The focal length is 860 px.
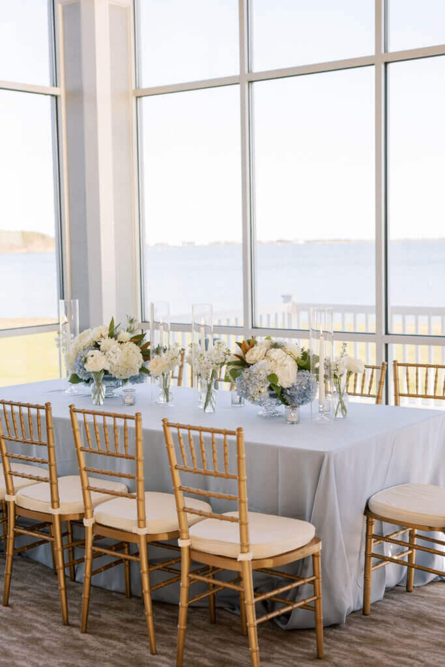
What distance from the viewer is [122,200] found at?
271 inches

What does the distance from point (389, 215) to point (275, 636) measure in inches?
123

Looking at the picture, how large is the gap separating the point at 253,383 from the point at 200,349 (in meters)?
0.38

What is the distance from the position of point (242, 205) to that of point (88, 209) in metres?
1.24

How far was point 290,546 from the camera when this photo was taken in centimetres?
304

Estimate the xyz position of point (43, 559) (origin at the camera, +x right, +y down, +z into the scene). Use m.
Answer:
(-0.90, 1.14, 4.32)

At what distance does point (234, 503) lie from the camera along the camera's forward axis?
3604 millimetres

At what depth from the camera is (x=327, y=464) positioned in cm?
326

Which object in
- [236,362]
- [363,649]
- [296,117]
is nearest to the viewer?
[363,649]

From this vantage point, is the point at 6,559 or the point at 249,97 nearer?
the point at 6,559

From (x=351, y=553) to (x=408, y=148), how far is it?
3.02 meters

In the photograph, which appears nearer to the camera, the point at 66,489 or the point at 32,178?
the point at 66,489

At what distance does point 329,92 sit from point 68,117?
2047 mm

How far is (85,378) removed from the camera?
4.41m

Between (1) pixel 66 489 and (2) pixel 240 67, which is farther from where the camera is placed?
(2) pixel 240 67

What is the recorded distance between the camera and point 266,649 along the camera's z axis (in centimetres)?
329

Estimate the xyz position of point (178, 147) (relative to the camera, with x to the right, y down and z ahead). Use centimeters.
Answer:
(-34, -146, 674)

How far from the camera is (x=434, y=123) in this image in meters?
5.45

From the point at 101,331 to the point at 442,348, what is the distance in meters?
2.35

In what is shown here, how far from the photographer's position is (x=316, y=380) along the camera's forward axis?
378 cm

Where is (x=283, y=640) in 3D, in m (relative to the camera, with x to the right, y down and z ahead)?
(0.24, 1.20, 3.37)

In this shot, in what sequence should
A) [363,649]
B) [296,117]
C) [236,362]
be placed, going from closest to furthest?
[363,649] → [236,362] → [296,117]

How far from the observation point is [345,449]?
11.0 feet
